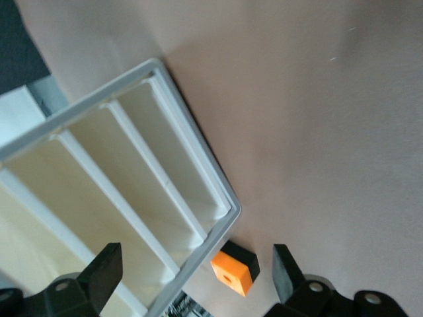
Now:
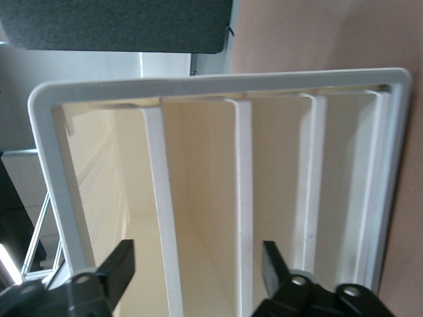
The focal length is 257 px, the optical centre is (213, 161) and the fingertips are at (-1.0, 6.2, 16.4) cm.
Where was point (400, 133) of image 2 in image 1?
[177, 94]
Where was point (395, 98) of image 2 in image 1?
[160, 76]
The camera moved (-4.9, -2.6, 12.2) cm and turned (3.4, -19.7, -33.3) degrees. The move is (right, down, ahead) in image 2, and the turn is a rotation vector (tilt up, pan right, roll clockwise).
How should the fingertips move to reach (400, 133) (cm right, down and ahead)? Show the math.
Match in image 1: (177, 94)
Lens distortion: small
Corrected for the turn = (177, 94) rotated by (-3.4, 19.7, 33.3) degrees = (301, 124)
Parallax in x = 301 − 400 = -99 px
Pixels from centre = 301 − 213 = 88 px
Depth = (focal length × move right − pixels from centre × move ahead) ÷ parallax = (257 × (-4.9) − 88 × 12.2) ÷ (-99) = (-1259.3 − 1073.6) ÷ (-99) = -2332.9 ÷ (-99) = 23.6 cm
Right of the camera ≈ 17.4 cm
Down from the camera ≈ -2.6 cm
Offset = (right, down, depth) − fingertips = (17.4, -2.6, 23.6) − (-1.0, 6.2, 16.4) = (18.4, -8.8, 7.2) cm
Between the fingers? no
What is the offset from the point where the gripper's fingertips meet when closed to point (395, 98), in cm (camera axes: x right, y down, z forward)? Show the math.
Match in image 1: (160, 76)
Lens distortion: small
Corrected for the turn = (160, 76) rotated by (-3.4, 19.7, 33.3) degrees = (296, 101)
Parallax in x = 296 − 395 = -99 px
Pixels from centre = 296 − 213 = 83 px
Depth = (focal length × move right − pixels from centre × move ahead) ÷ parallax = (257 × (-4.9) − 83 × 12.2) ÷ (-99) = (-1259.3 − 1012.6) ÷ (-99) = -2271.9 ÷ (-99) = 22.9 cm
Right of the camera ≈ 16.4 cm
Down from the camera ≈ -5.7 cm
Offset = (right, down, depth) − fingertips = (16.4, -5.7, 22.9) − (-1.0, 6.2, 16.4) = (17.4, -11.9, 6.5) cm
Between the fingers? no
